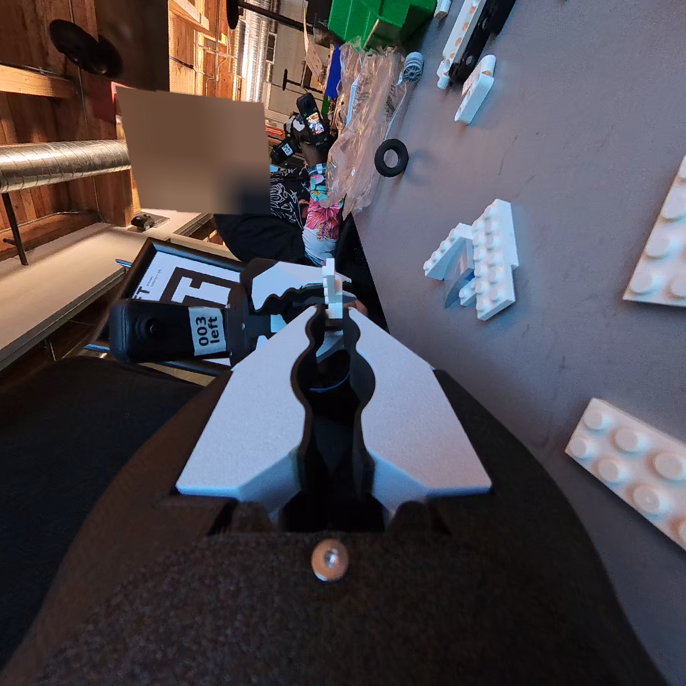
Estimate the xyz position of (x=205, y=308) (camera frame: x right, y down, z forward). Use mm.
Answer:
(-114, -28, 256)

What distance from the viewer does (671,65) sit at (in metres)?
0.080

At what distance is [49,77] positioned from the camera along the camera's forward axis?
2636 mm

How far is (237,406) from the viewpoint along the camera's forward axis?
0.269ft

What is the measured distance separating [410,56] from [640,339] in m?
0.347

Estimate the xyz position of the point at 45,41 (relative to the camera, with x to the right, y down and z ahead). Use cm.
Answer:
(-264.7, -267.9, 273.1)

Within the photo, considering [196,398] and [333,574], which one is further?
[196,398]

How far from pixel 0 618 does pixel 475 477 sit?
21.2 centimetres

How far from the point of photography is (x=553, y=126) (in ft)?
0.379

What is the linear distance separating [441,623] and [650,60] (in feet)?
0.455

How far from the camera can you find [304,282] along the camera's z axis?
6.56 inches

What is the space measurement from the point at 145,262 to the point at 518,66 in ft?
2.058

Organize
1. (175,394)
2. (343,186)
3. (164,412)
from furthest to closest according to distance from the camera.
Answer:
(343,186) > (175,394) > (164,412)

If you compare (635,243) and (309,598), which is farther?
(635,243)

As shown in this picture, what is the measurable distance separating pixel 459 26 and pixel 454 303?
0.632ft

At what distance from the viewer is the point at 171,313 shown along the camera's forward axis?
0.231m

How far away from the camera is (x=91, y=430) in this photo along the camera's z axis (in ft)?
0.699

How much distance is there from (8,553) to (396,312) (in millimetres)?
258

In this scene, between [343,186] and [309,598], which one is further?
[343,186]

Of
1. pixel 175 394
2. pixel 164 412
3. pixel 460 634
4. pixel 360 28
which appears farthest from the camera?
pixel 360 28

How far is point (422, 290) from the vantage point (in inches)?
7.89

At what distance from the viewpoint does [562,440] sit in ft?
0.289

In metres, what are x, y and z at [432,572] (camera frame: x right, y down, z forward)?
(0.014, 0.035, 0.048)
